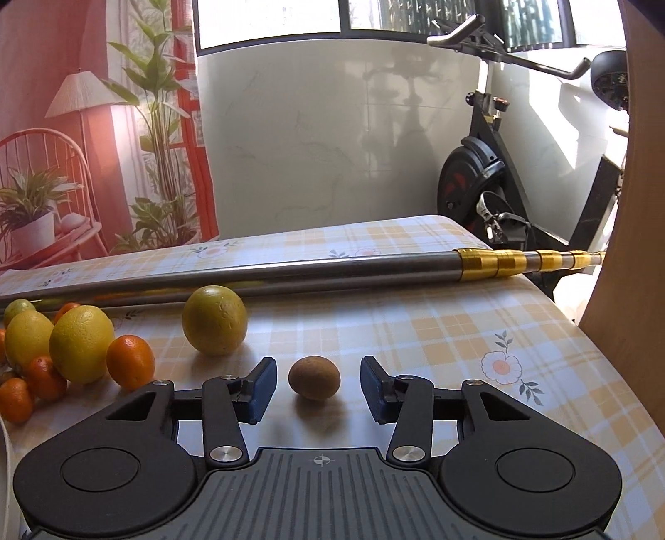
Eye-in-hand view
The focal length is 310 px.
Looking at this photo, what's the depth of the small brown fruit located at x=315, y=379?
Answer:
16.2 centimetres
What's the minimum gripper opening that fits around the small brown fruit located at x=315, y=379?
Answer:
2.8 centimetres
Depth comparison between the large yellow lemon located at x=82, y=336 and the metal rod located at x=460, y=265: which is farther?
Answer:
the metal rod
